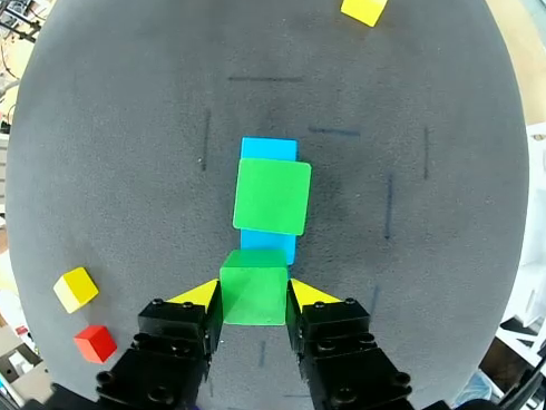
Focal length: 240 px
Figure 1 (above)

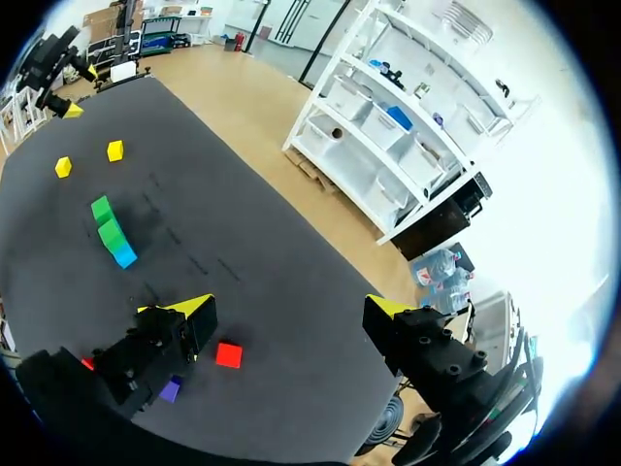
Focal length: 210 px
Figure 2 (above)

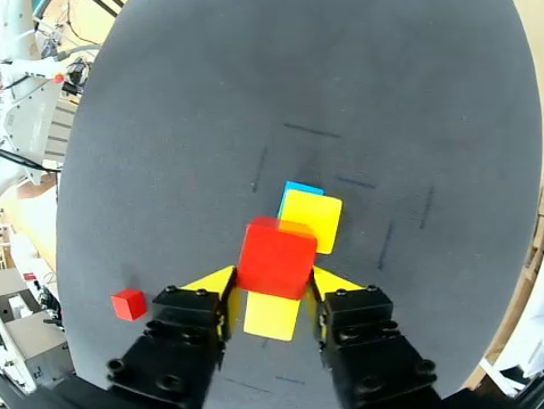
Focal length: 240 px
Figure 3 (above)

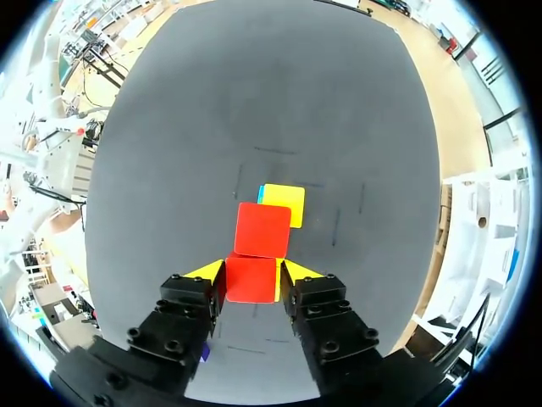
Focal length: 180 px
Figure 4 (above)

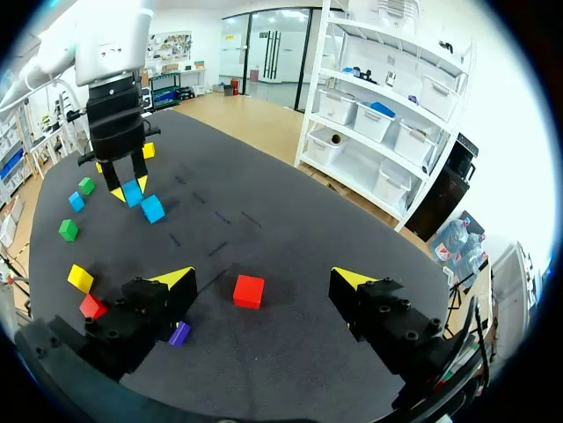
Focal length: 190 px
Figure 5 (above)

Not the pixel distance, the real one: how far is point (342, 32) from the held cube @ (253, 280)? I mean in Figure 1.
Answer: 18.0 centimetres or so.
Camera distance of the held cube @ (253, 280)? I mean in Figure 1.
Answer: Roughly 9.5 centimetres from the viewpoint.
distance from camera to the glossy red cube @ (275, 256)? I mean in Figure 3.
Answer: I'd estimate 9.9 centimetres.
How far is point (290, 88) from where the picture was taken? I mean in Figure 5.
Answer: 282.9 centimetres.
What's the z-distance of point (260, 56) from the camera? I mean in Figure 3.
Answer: About 21.5 centimetres.
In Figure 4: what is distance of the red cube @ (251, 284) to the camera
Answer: 9.9 centimetres.
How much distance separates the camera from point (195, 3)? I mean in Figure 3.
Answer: Point (195, 3) sits about 22.8 centimetres away.
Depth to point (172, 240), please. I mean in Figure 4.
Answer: Roughly 22.7 centimetres from the viewpoint.
